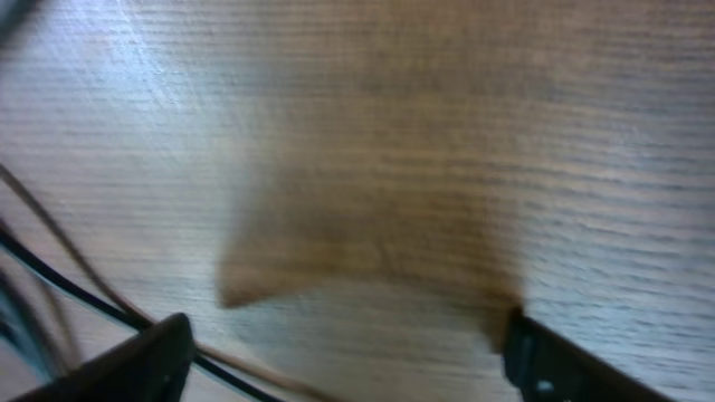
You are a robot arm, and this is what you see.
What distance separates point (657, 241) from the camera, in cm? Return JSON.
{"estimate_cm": 8.5}
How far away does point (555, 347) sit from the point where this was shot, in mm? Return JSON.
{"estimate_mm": 74}
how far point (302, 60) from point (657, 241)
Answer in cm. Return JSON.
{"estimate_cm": 9.3}
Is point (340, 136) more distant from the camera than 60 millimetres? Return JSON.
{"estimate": true}
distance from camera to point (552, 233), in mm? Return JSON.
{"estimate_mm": 87}
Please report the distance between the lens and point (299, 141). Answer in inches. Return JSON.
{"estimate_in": 3.4}
